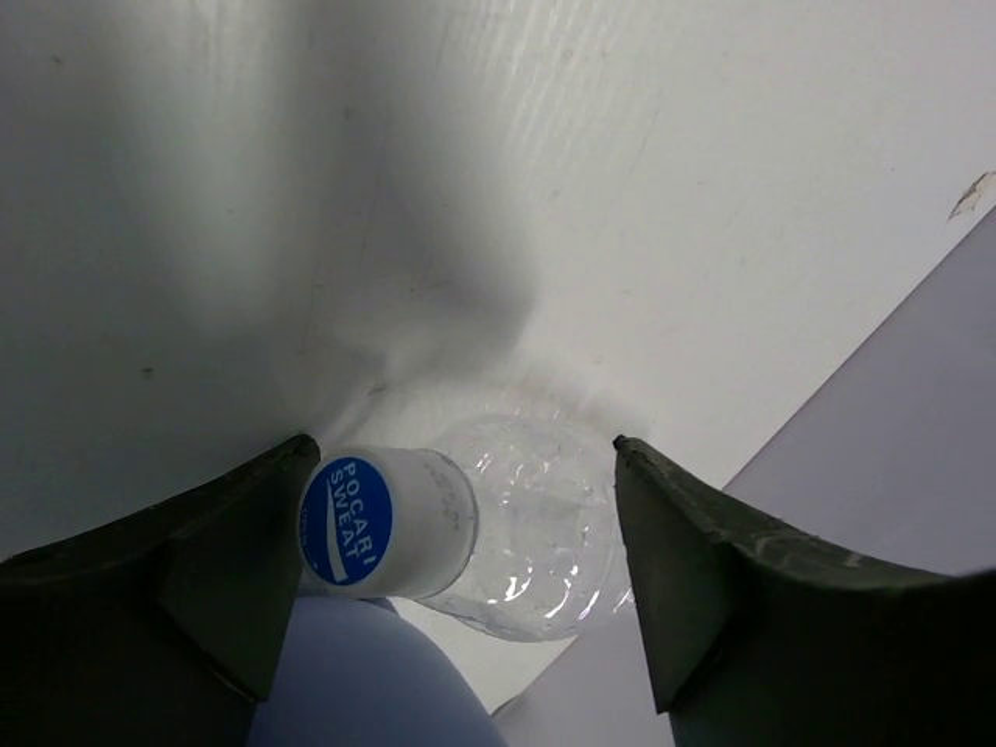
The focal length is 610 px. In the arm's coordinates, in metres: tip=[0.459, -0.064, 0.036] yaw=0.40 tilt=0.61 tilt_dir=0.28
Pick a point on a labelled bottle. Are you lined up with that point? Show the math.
Labelled bottle: pixel (375, 514)
Going straight down, the gripper lands at: (425, 395)
Offset right in the picture ~ -0.029 m
Offset up in the picture ~ 0.044 m (measured parallel to the ground, though from here the point appears below the landing spot)
Picture right, in the arm's axes = (cos(yaw), sin(yaw)) = (cos(0.40), sin(0.40)) = (0.921, 0.389)
Picture up, in the arm's axes = (-sin(yaw), cos(yaw)) = (-0.389, 0.921)
Move = offset right * picture right + offset up * picture up = -0.029 * (0.921, 0.389) + 0.044 * (-0.389, 0.921) = (-0.044, 0.029) m
Goal = tip + move = (0.459, -0.064) + (-0.044, 0.029) = (0.415, -0.035) m
Distance to move = sqrt((-0.044)**2 + 0.029**2) = 0.053 m
Lined up (within 0.02 m)? 0.053 >= 0.02, so no
